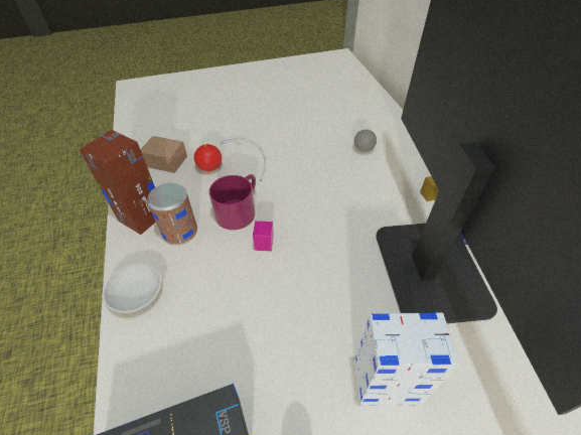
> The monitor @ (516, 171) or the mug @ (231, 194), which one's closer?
the monitor
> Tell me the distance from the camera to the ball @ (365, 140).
35.4 inches
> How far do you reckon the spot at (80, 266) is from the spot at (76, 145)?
33.7 inches
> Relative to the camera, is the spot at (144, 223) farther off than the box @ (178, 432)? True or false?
true
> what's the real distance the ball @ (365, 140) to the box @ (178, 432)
28.2 inches
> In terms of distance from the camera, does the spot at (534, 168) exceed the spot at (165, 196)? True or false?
false
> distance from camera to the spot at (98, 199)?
67.3 inches
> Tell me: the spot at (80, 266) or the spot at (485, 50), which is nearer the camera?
the spot at (485, 50)
